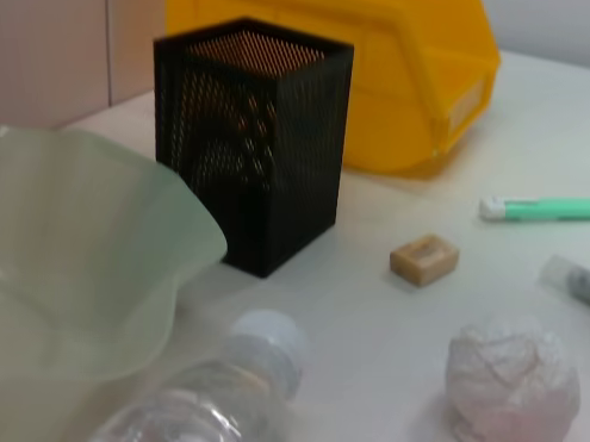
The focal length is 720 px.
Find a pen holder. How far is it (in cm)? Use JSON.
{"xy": [254, 144], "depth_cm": 33.9}
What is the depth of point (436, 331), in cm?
34.3
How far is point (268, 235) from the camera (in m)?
0.356
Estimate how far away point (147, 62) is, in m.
0.572
